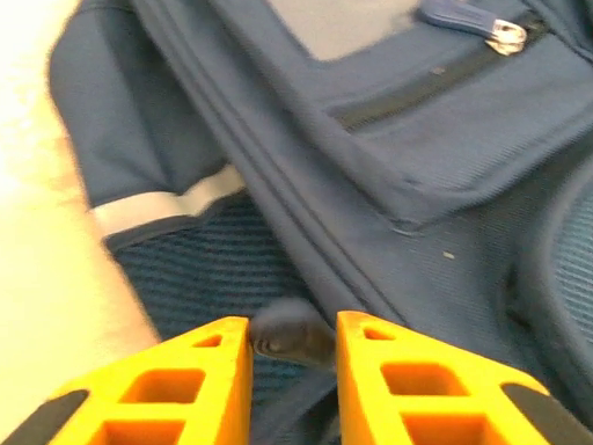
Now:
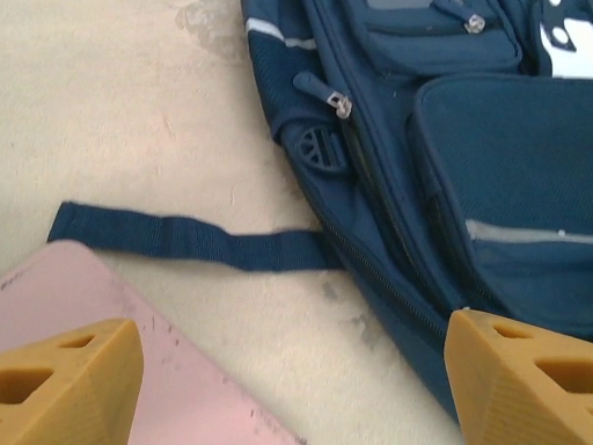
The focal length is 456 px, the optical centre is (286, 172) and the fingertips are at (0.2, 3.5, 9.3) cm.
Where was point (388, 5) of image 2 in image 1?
[346, 44]
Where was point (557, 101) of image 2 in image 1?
out of view
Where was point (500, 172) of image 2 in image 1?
out of view
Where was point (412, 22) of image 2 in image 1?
[405, 69]
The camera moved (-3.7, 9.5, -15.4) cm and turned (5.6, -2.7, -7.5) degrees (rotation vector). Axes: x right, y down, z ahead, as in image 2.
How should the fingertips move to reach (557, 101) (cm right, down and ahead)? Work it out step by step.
Same point in image 1: out of view, so can't triangulate
Estimated depth ~ 28.0 cm
Right of the camera ~ 16.9 cm
Down from the camera ~ -4.4 cm
From the fingertips = (right, down, depth) - fingertips = (16.9, -4.4, 28.0) - (0.2, 3.5, 9.3) = (16.7, -7.9, 18.7) cm
Is that point where the fingertips would close? no
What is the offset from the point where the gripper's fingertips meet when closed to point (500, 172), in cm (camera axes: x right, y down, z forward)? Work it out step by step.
Same point in image 1: out of view, so can't triangulate
Estimated depth ~ 24.2 cm
Right of the camera = (x - centre x) * depth / focal length = (500 - 286) * 24.2 / 456 = 11.4 cm
Down from the camera = (y - centre y) * depth / focal length = (172 - 172) * 24.2 / 456 = 0.0 cm
From the fingertips = (right, down, depth) - fingertips = (11.4, 0.0, 24.2) - (0.2, 3.5, 9.3) = (11.2, -3.5, 14.9) cm
Is that point where the fingertips would close? no
